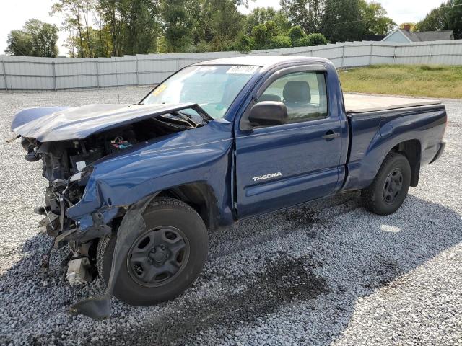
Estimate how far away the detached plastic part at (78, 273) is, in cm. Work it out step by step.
Edges: (77, 258), (77, 286)
Actual span ≈ 20.1 cm
Span in the image = 286 - 258 = 28 px
Focal length ≈ 370 px
Depth = focal length · actual span / span in the image = 370 · 20.1 / 28 = 265.6 cm
